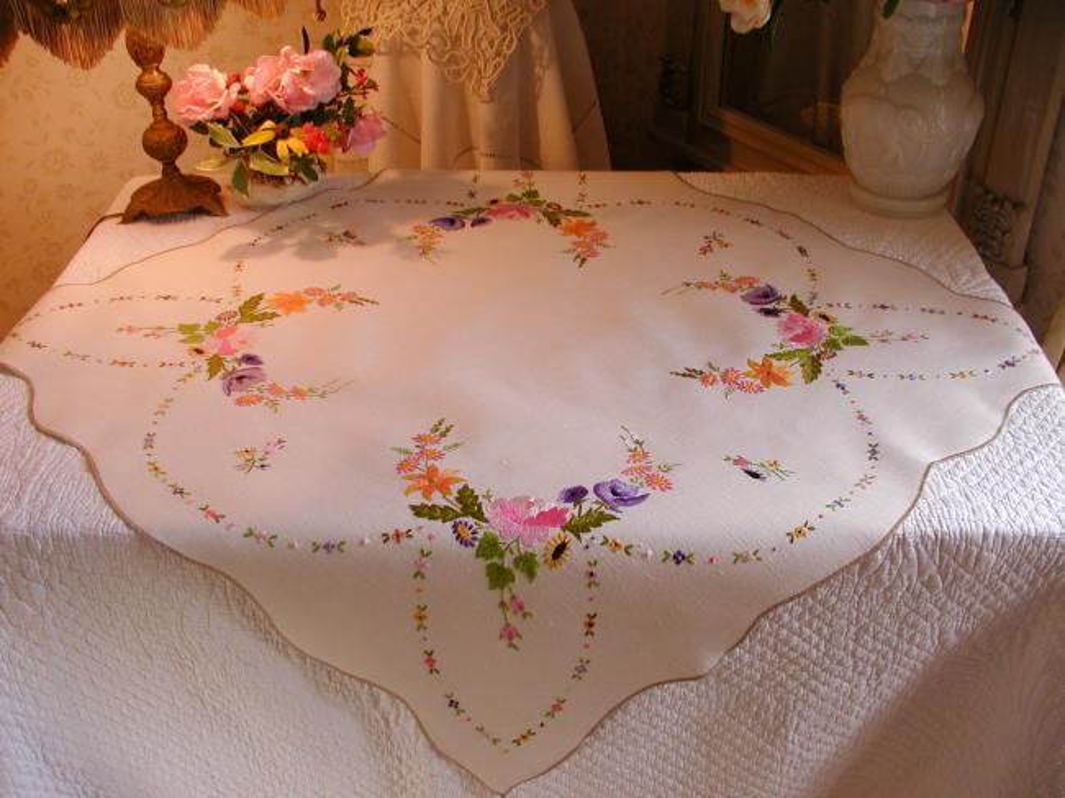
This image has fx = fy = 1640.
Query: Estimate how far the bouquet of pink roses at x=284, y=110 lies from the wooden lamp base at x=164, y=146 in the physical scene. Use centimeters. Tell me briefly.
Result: Somewhere around 17 centimeters.
